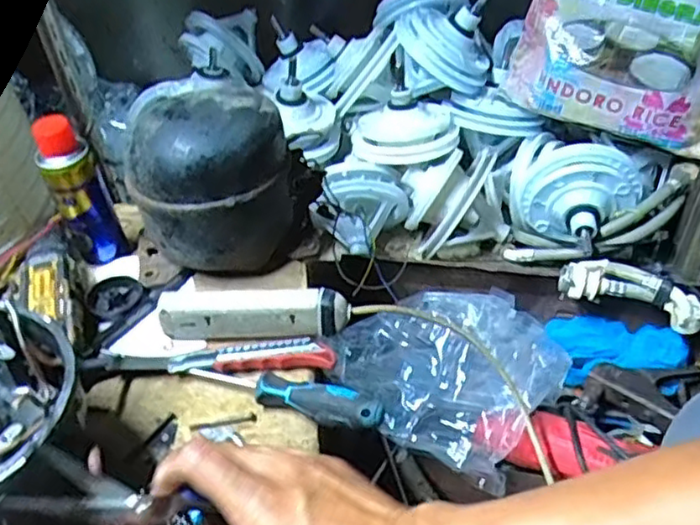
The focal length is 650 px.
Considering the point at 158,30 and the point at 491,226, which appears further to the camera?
the point at 158,30

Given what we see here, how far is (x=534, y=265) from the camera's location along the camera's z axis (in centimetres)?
85.0

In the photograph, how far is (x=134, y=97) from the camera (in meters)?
1.13

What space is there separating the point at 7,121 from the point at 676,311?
0.78m

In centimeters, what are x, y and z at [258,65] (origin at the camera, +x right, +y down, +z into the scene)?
(-14.6, -31.6, 105.1)

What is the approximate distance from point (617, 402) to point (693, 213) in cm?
26.2

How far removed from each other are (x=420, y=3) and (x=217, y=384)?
618mm

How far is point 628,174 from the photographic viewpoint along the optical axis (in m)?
0.79

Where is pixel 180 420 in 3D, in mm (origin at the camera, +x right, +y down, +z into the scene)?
(-148, 139, 574)

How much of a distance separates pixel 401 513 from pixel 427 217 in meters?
0.59

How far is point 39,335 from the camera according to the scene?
0.53 metres

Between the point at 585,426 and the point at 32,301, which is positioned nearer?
the point at 32,301

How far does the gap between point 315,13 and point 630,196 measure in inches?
27.54

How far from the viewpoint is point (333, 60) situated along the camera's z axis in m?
0.95

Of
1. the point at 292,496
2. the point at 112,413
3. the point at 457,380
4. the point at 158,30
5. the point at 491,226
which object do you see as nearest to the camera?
the point at 292,496

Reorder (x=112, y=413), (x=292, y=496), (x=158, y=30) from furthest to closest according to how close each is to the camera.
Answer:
(x=158, y=30)
(x=112, y=413)
(x=292, y=496)

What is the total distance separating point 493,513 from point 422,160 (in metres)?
0.60

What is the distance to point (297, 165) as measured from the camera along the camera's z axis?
2.223ft

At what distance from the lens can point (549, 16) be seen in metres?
0.80

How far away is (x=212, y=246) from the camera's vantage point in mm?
638

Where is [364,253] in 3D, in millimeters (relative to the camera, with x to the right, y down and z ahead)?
(20, -12, 883)

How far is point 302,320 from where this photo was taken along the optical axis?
61.0 cm

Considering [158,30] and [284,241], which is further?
[158,30]
